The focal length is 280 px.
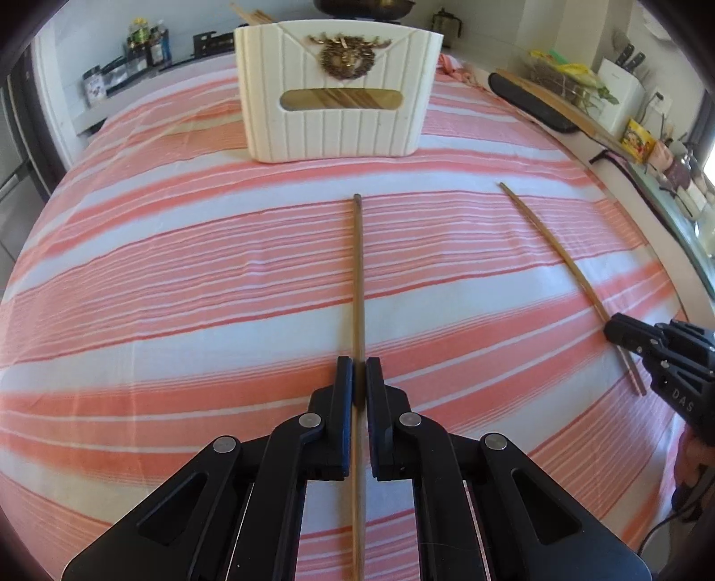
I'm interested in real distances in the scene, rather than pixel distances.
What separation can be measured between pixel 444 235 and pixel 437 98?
0.340 metres

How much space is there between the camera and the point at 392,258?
0.539 ft

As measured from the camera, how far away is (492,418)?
116 millimetres

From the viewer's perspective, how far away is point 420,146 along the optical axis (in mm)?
247

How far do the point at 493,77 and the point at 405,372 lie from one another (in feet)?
2.177

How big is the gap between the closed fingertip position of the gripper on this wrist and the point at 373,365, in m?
0.022

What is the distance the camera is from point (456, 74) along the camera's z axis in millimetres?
475

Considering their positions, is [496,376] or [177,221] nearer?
[496,376]

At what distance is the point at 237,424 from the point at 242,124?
0.305 meters

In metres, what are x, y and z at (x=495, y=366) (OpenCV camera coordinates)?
(0.075, 0.038, 0.131)

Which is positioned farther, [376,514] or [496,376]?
[496,376]

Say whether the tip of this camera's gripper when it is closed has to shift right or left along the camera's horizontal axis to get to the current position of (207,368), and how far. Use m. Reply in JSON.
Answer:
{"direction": "left", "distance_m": 0.073}

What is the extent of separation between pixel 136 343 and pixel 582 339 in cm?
28.8

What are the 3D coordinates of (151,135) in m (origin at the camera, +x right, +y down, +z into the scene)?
(-0.281, -0.221, 0.253)

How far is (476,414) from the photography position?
0.117 metres

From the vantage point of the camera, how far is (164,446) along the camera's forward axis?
95 millimetres

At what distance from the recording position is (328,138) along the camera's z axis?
201 mm

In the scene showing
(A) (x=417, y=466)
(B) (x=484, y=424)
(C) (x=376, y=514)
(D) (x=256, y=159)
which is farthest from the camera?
(D) (x=256, y=159)

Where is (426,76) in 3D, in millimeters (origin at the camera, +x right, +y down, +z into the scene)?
(56, -174, 163)

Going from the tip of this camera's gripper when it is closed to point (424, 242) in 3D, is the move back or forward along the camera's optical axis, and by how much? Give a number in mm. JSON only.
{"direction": "forward", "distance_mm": 42}

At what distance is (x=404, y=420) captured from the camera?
7.6 cm

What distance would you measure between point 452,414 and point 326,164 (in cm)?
20.4

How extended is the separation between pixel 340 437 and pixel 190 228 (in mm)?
170

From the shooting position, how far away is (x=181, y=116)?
0.916ft

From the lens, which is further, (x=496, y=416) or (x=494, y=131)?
(x=494, y=131)

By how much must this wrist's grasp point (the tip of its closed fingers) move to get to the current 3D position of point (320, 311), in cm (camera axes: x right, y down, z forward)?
(-1.8, -2.7, 1.1)

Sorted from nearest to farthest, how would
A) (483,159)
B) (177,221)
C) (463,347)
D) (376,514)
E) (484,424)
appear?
(376,514)
(484,424)
(463,347)
(177,221)
(483,159)
